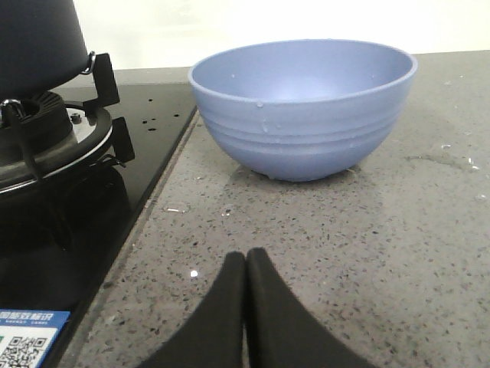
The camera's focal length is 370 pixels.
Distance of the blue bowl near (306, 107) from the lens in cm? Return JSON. {"answer_cm": 19.0}
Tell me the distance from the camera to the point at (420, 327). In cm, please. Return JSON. {"answer_cm": 15.8}
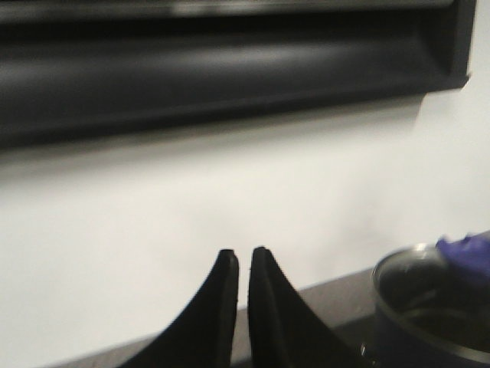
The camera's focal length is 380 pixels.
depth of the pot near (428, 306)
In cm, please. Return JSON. {"answer_cm": 36.8}
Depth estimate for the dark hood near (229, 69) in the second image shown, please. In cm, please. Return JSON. {"answer_cm": 43.4}
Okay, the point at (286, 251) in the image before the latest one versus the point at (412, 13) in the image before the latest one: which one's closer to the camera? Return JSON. {"answer": "point at (286, 251) in the image before the latest one"}
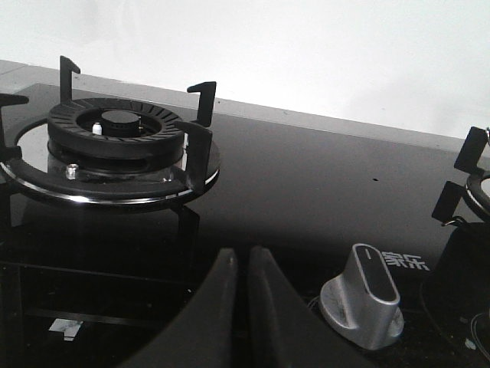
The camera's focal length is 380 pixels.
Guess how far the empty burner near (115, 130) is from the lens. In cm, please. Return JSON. {"answer_cm": 30.3}
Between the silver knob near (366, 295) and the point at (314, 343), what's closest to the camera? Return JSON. {"answer": "point at (314, 343)"}
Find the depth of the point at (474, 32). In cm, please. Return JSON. {"answer_cm": 55.3}
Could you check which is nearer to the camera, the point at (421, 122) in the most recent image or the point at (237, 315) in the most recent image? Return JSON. {"answer": "point at (237, 315) in the most recent image"}
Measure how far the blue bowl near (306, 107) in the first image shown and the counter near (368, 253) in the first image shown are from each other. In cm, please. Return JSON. {"answer_cm": 8.2}
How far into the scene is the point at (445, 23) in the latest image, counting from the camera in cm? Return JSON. {"answer_cm": 54.8}
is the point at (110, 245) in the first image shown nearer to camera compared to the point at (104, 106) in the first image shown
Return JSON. {"answer": true}
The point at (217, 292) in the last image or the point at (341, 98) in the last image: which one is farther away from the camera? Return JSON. {"answer": "point at (341, 98) in the last image"}
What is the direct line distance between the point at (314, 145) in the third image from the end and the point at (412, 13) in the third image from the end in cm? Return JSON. {"answer_cm": 43.3}
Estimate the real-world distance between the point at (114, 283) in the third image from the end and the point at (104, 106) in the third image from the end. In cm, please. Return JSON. {"answer_cm": 23.1}
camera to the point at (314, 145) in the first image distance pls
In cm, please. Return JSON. {"answer_cm": 20.9}
